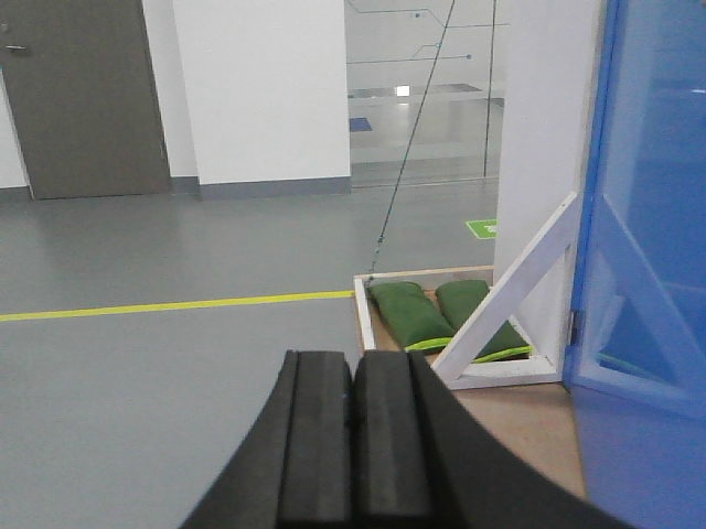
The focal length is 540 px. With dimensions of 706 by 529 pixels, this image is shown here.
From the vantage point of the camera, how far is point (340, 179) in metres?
3.534

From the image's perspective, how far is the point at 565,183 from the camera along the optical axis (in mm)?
1438

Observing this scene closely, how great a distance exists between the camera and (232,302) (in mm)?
2201

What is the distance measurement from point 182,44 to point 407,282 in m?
2.128

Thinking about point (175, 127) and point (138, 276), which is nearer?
point (138, 276)

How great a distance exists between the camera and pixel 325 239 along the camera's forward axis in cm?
278.5

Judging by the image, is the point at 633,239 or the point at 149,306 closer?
the point at 633,239

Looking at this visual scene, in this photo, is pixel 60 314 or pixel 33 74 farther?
pixel 33 74

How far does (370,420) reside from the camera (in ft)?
0.315

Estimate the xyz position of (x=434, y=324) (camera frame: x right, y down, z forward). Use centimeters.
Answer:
(26.6, 25.5, 175.3)

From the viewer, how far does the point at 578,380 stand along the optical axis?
56.09 inches

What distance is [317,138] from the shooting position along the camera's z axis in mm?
3433

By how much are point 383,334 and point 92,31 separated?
280.5cm

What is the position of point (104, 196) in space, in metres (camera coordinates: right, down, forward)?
(-1.691, -0.335, 3.764)

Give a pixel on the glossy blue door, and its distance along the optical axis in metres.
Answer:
[651,277], 0.900 metres

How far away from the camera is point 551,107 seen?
150.2cm

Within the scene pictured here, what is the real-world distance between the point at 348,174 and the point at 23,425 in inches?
93.52

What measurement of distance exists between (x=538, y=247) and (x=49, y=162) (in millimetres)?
3419
